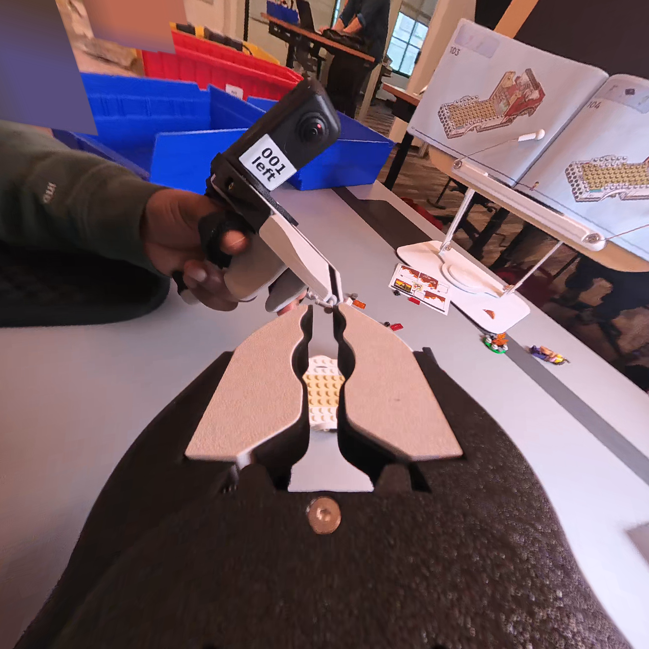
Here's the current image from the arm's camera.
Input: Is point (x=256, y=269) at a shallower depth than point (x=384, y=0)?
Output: Yes
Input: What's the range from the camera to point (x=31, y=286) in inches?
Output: 9 inches
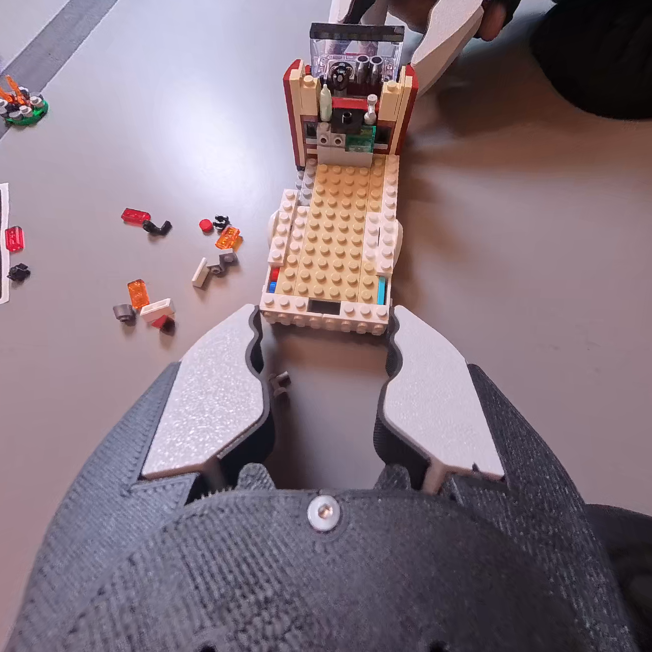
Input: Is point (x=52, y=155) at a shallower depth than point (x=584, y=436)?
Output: No
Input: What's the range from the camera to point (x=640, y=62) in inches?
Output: 7 inches
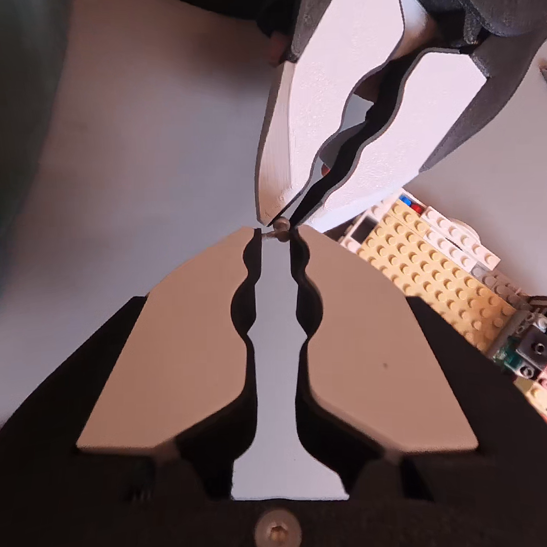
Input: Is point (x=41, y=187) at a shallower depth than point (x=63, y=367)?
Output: No
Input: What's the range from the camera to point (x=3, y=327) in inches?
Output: 10 inches
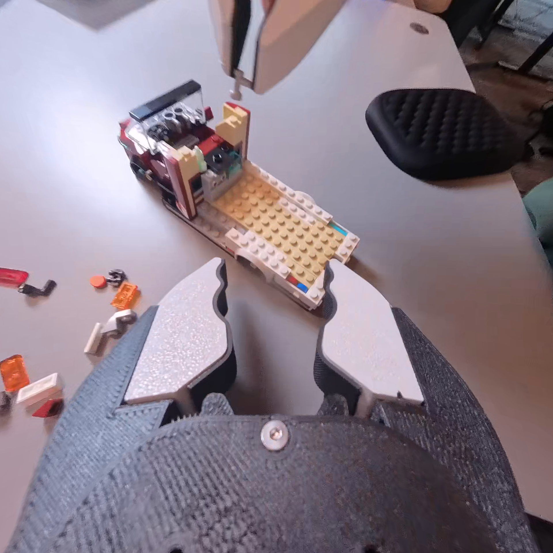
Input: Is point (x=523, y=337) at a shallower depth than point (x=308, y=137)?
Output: Yes
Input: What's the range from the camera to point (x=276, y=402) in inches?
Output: 5 inches
